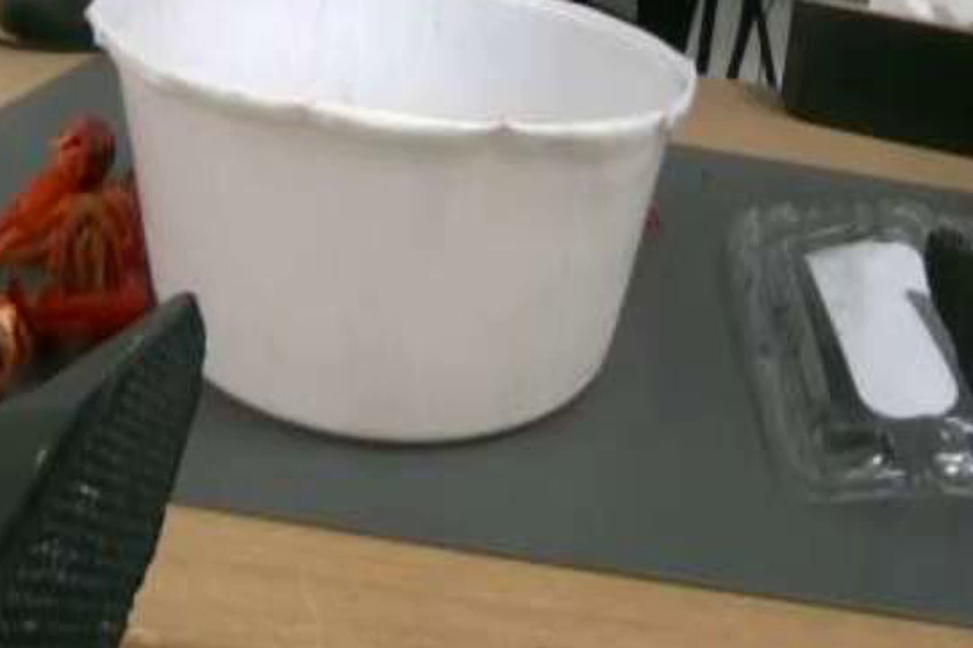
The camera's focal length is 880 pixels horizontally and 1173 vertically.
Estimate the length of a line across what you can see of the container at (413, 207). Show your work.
Real span ≈ 17.2 cm
Edge pixels: (134, 161), (638, 244)
Apparent span = √((638 − 134)² + (244 − 161)²) = 511 px
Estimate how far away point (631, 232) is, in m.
0.308
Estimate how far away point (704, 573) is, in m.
0.258
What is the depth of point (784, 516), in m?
0.285
